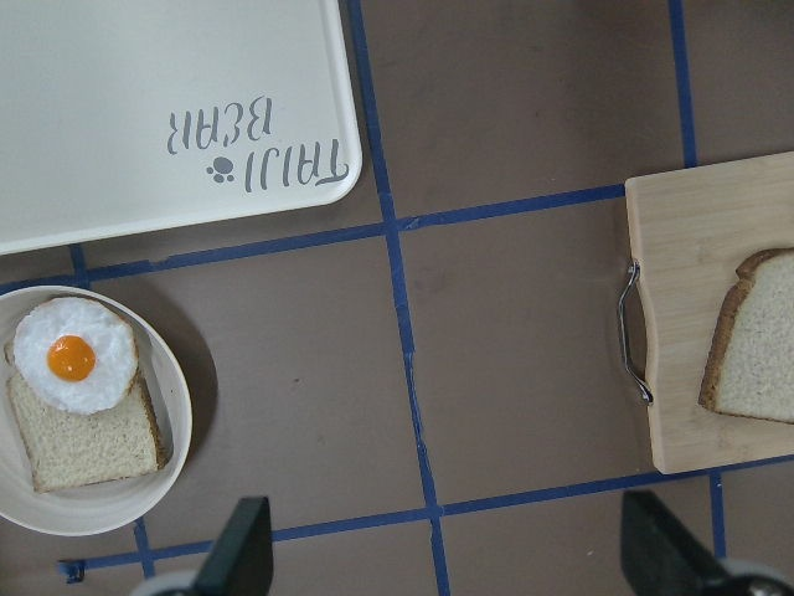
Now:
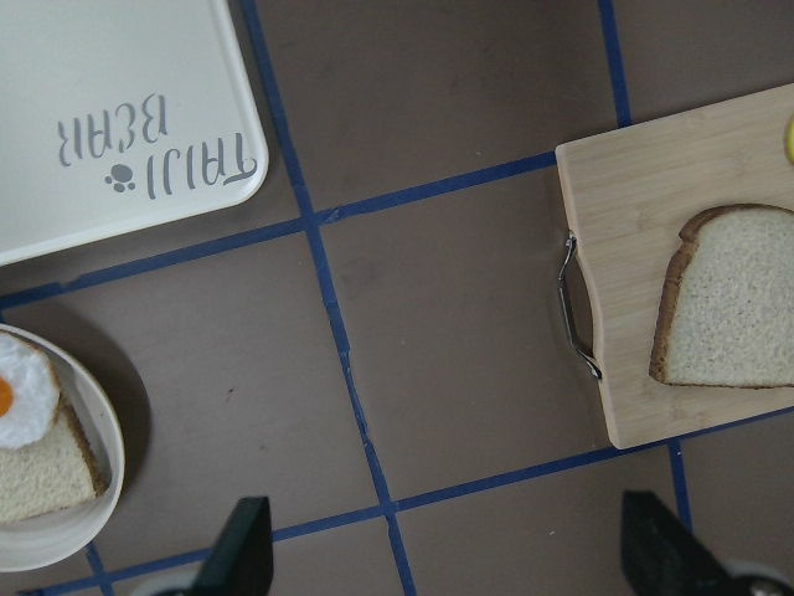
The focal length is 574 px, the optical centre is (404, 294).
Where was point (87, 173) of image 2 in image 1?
[191, 162]
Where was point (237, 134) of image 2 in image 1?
[334, 140]
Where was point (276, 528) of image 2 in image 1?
[321, 521]
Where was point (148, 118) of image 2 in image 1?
[254, 118]
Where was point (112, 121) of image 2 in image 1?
[220, 117]
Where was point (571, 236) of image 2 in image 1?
[634, 263]
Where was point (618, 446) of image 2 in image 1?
[663, 471]
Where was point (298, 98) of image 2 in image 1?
[393, 113]
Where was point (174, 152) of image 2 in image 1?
[274, 150]
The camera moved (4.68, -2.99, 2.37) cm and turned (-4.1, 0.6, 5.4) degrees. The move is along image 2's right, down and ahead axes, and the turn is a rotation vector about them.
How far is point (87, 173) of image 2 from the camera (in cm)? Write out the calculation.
In image 1: (191, 162)
Lens distortion: small
Without the rotation = (191, 162) rotated by (4.1, -0.6, -5.4) degrees = (166, 139)
Parallax in x = 166 - 87 = 79 px
Pixels from centre = 166 - 404 = -238 px
Depth = (focal length × move right - pixels from centre × move ahead) / parallax = (574 × 4.68 - (-238) × 2.37) / 79 = (2686.32 - (-564.06)) / 79 = 3250.38 / 79 = 41.1 cm
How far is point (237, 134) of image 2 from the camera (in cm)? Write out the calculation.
In image 1: (334, 140)
Lens distortion: small
Without the rotation = (334, 140) rotated by (4.1, -0.6, -5.4) degrees = (310, 103)
Parallax in x = 310 - 237 = 73 px
Pixels from centre = 310 - 404 = -94 px
Depth = (focal length × move right - pixels from centre × move ahead) / parallax = (574 × 4.68 - (-94) × 2.37) / 73 = (2686.32 - (-222.78)) / 73 = 2909.1 / 73 = 39.9 cm
